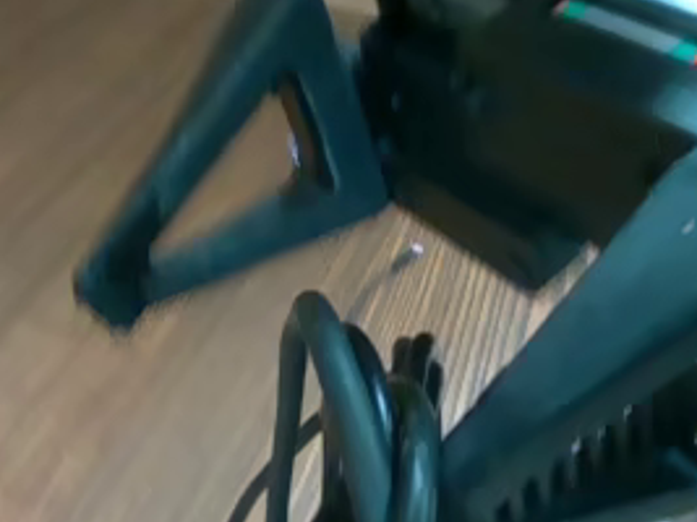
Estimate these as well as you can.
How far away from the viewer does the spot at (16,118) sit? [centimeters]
74.8
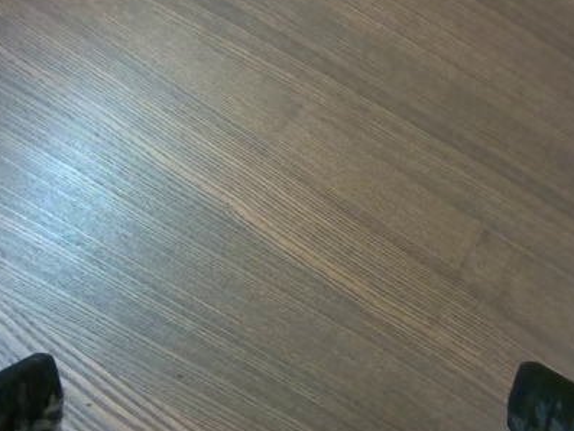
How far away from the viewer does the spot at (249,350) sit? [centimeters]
30.1
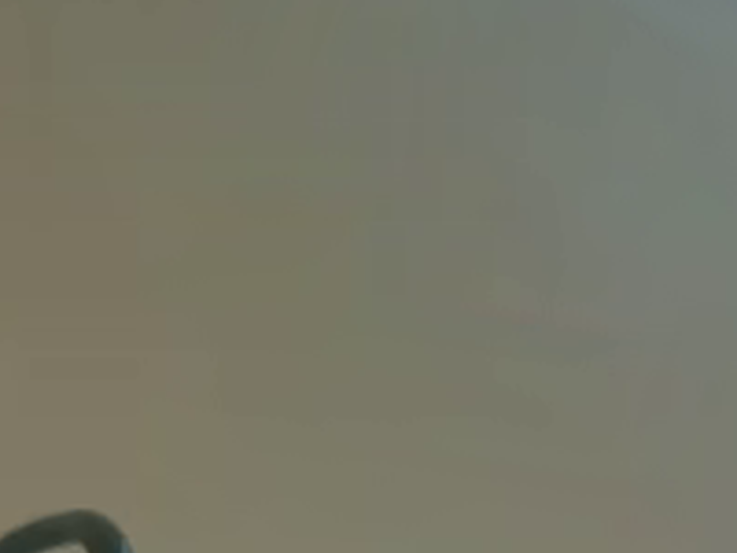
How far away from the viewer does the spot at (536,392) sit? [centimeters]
52.6
